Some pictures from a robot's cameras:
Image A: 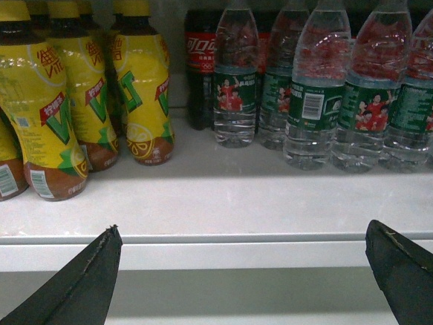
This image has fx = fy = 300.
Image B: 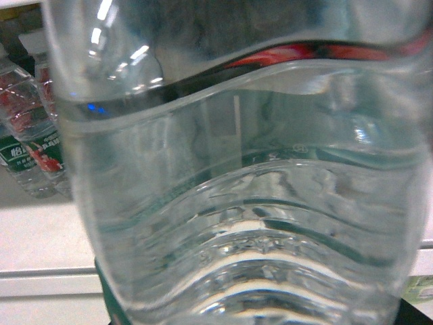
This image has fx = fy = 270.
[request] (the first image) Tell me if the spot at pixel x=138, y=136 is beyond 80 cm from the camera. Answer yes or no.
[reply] no
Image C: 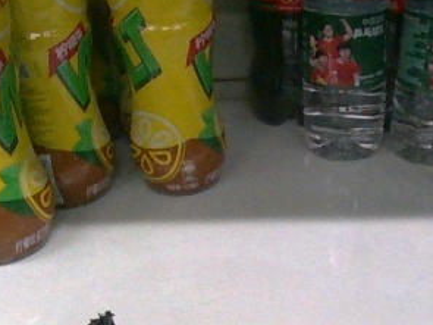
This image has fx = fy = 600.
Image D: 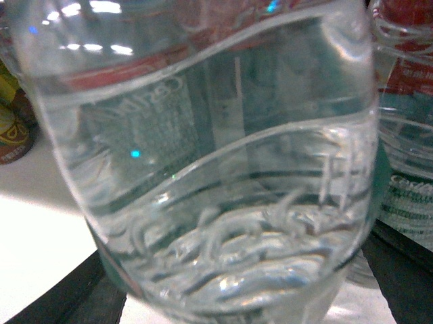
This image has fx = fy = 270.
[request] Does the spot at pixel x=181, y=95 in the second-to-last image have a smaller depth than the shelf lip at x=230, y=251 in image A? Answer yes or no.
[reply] no
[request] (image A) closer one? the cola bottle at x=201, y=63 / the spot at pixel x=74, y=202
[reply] spot at pixel x=74, y=202
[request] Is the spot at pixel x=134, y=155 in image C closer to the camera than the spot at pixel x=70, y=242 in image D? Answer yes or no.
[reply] no
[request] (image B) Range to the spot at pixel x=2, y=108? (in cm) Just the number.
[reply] 30
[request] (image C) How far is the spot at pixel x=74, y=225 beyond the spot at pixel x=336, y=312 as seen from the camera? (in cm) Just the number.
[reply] 10
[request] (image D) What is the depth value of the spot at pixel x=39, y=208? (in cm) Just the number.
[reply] 27
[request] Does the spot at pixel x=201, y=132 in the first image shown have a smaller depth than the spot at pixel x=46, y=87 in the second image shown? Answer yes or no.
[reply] no
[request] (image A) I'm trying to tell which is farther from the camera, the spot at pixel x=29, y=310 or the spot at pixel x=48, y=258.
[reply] spot at pixel x=48, y=258
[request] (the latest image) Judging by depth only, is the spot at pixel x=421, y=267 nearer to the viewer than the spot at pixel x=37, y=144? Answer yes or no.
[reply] yes
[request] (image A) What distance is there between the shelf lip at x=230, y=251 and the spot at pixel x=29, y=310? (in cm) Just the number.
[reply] 25
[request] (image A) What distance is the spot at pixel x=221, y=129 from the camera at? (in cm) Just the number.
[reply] 46
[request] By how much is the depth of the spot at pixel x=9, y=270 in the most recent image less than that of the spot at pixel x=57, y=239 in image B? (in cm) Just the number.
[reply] 13
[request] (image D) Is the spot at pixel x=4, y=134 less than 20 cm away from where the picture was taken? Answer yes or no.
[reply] no
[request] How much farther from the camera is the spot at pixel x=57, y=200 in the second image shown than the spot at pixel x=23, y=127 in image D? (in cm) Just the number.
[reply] 9
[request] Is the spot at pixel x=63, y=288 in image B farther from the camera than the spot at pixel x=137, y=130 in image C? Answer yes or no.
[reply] no
